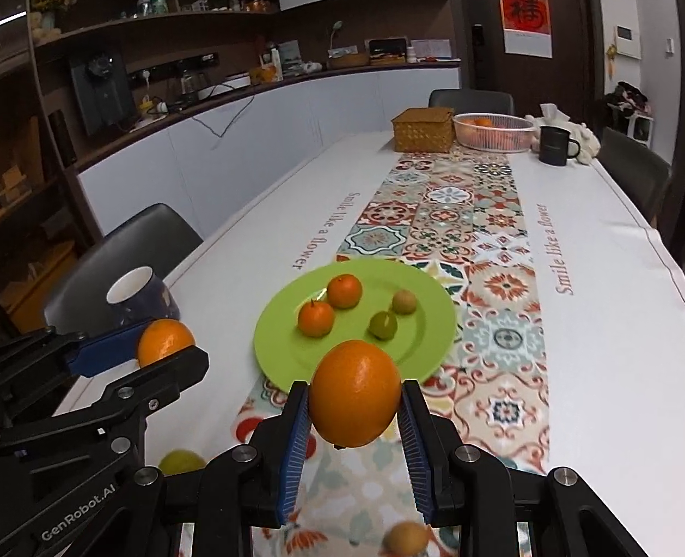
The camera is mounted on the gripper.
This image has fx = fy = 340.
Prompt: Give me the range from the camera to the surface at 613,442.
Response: 0.198 m.

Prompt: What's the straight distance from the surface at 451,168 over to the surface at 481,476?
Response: 0.791 m.

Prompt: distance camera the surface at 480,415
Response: 0.261 m.

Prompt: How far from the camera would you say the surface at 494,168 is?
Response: 0.732 m.

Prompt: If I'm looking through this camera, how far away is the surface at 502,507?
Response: 0.053 m.

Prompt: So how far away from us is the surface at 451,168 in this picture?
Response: 0.752 m.

